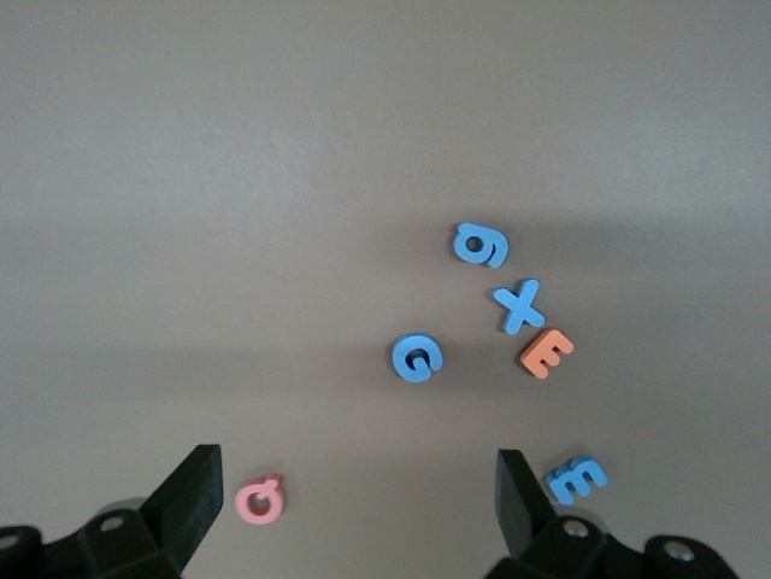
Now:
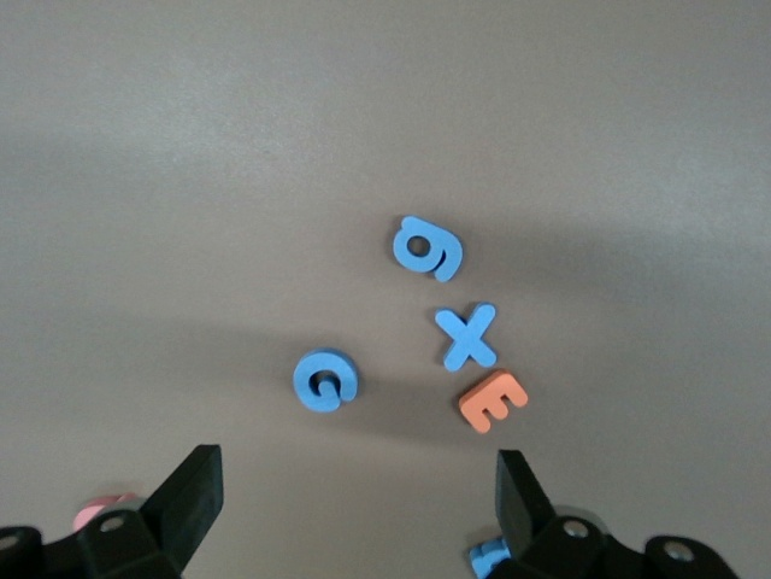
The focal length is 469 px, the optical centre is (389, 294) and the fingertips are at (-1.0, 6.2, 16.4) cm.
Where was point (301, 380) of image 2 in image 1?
[399, 360]
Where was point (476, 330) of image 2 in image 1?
[526, 300]
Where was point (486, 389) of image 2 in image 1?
[540, 344]
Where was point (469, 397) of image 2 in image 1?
[528, 352]
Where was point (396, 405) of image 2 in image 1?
[473, 368]
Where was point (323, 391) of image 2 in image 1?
[417, 366]
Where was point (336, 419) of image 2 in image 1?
[430, 385]
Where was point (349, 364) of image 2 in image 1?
[434, 342]
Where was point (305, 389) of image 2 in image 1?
[403, 366]
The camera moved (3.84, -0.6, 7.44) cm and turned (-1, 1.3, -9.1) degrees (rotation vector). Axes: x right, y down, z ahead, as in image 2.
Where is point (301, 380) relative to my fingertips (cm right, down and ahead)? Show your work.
In image 1: (399, 360)
Lens distortion: small
Corrected for the turn = (399, 360) rotated by (1, -1.3, 9.1) degrees = (378, 352)
Parallax in x = 378 - 301 = 77 px
Pixels from centre = 378 - 389 = -11 px
Depth = (focal length * move right - pixels from centre * move ahead) / parallax = (469 * 3.84 - (-11) * 7.44) / 77 = (1800.96 - (-81.84)) / 77 = 1882.8 / 77 = 24.5 cm
Right of the camera = (x - centre x) * depth / focal length = (301 - 389) * 24.5 / 469 = -4.6 cm
Down from the camera = (y - centre y) * depth / focal length = (380 - 294) * 24.5 / 469 = 4.5 cm
From the fingertips = (right, down, depth) - fingertips = (-4.6, 4.5, 24.5) - (-1.0, 6.2, 16.4) = (-3.6, -1.7, 8.1) cm
Is that point where the fingertips would close? no
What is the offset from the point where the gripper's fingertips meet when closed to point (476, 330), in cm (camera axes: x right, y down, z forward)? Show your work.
In image 1: (526, 300)
Lens distortion: small
Corrected for the turn = (526, 300) rotated by (1, -1.3, 9.1) degrees = (513, 312)
Parallax in x = 513 - 476 = 37 px
Pixels from centre = 513 - 389 = 124 px
Depth = (focal length * move right - pixels from centre * move ahead) / parallax = (469 * 3.84 - 124 * 7.44) / 37 = (1800.96 - 922.56) / 37 = 878.4 / 37 = 23.7 cm
Right of the camera = (x - centre x) * depth / focal length = (476 - 389) * 23.7 / 469 = 4.4 cm
Down from the camera = (y - centre y) * depth / focal length = (330 - 294) * 23.7 / 469 = 1.8 cm
From the fingertips = (right, down, depth) - fingertips = (4.4, 1.8, 23.7) - (-1.0, 6.2, 16.4) = (5.4, -4.4, 7.3) cm
Is that point where the fingertips would close? no
